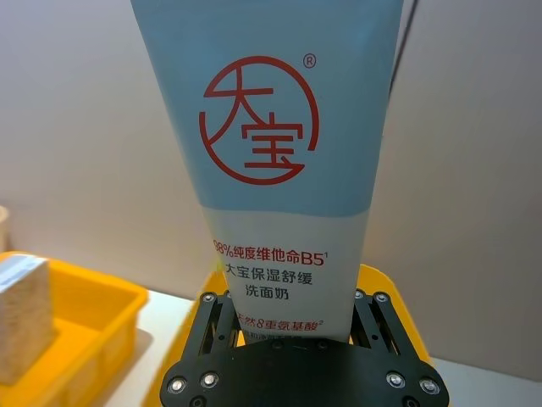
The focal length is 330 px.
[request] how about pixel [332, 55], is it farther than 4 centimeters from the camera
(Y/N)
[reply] Y
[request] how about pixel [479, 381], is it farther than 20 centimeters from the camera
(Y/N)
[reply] Y
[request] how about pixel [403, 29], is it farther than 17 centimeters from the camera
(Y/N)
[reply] Y
